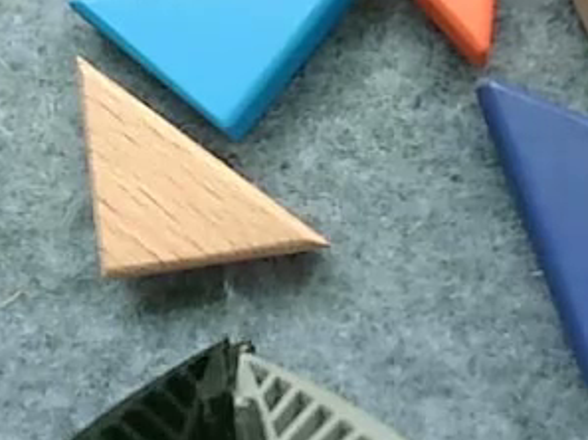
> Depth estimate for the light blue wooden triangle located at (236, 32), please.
0.135 meters
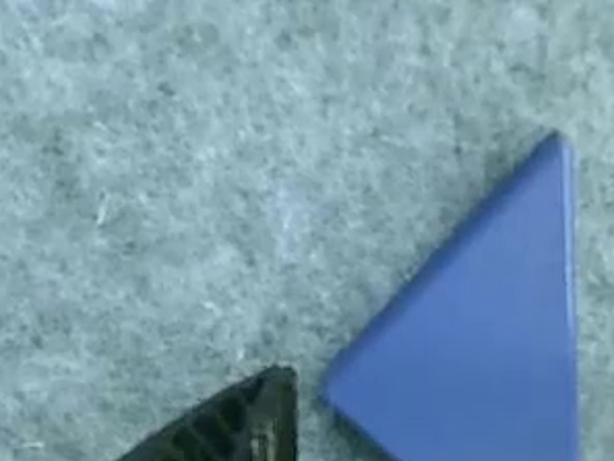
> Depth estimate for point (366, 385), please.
0.122 meters
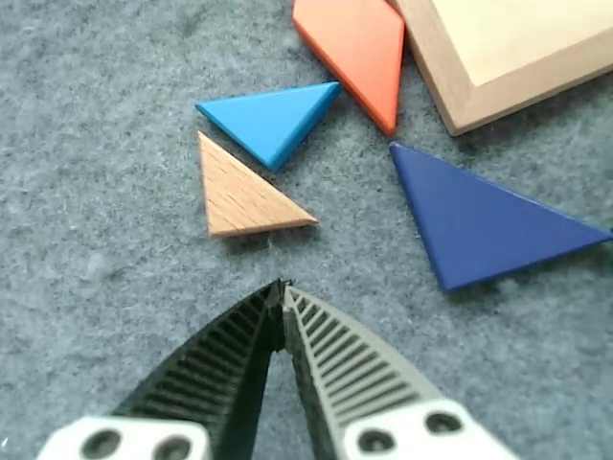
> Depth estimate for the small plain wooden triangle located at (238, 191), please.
0.134 meters
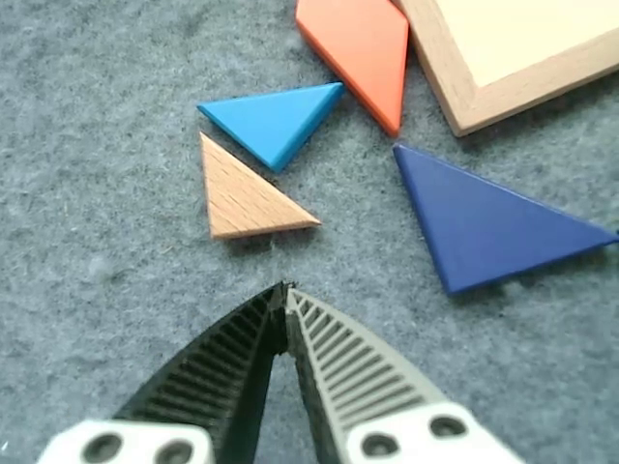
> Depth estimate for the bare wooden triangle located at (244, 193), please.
0.134 meters
